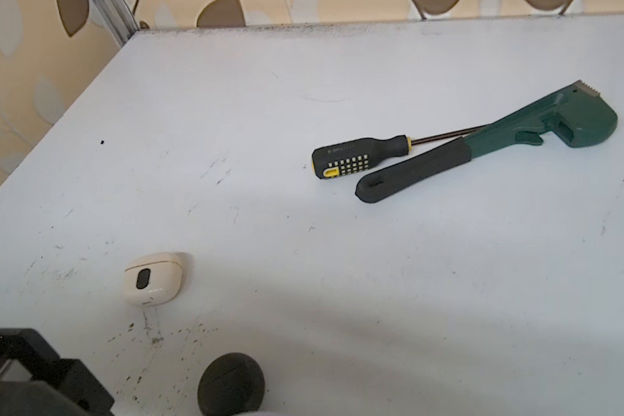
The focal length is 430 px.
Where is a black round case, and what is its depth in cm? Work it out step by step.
Location: (230, 384)
Edge pixels: (197, 394), (263, 376)
Span in the image = sqrt((263 - 197)^2 + (394 - 376)^2) = 68 px
Actual span ≈ 4.9 cm
Distance = focal length * actual span / span in the image = 430 * 4.9 / 68 = 31.0 cm
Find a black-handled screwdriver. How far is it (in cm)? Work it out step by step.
Location: (356, 159)
Edge pixels: (313, 165), (481, 128)
Span in the image = sqrt((481 - 313)^2 + (165 - 128)^2) = 172 px
Actual span ≈ 16.1 cm
Distance = focal length * actual span / span in the image = 430 * 16.1 / 172 = 40.3 cm
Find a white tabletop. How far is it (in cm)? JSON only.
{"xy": [553, 362], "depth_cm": 27.9}
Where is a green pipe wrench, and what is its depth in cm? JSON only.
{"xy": [553, 120], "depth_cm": 37.4}
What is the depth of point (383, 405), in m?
0.289
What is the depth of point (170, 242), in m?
0.420
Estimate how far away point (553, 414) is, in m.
0.262
